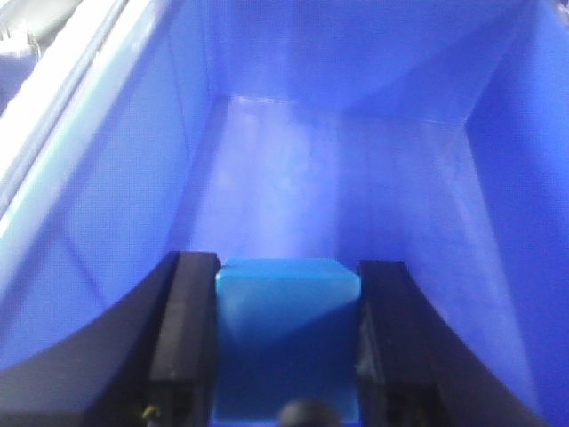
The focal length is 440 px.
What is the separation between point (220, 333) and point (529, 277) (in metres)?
0.34

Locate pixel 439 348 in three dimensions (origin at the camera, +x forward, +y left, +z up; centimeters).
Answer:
(8.3, -3.1, -2.9)

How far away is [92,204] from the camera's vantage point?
0.814ft

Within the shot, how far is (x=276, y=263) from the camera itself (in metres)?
0.11

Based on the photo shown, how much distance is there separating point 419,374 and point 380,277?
0.115 feet

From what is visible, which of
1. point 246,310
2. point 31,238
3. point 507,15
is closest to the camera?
point 246,310

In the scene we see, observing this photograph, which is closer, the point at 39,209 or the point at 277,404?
the point at 277,404

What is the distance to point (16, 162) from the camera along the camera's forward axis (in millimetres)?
202

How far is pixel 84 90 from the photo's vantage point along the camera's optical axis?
26.6 centimetres

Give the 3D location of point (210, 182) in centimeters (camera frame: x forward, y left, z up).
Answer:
(44.5, 6.5, 1.1)

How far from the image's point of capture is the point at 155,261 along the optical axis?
0.37 meters

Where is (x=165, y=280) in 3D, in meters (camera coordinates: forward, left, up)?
(0.102, 0.025, -0.020)

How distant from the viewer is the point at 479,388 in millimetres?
71

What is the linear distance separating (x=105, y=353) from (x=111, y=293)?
0.753 ft

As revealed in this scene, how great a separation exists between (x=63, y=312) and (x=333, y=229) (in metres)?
0.26

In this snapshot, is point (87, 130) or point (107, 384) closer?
point (107, 384)

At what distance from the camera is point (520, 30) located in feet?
1.43

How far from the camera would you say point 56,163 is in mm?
227

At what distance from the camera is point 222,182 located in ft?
1.47

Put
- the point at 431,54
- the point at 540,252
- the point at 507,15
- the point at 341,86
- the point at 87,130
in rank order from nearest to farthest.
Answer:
the point at 87,130 < the point at 540,252 < the point at 507,15 < the point at 431,54 < the point at 341,86

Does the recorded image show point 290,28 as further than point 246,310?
Yes

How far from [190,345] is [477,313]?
355mm

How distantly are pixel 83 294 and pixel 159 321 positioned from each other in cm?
18.2
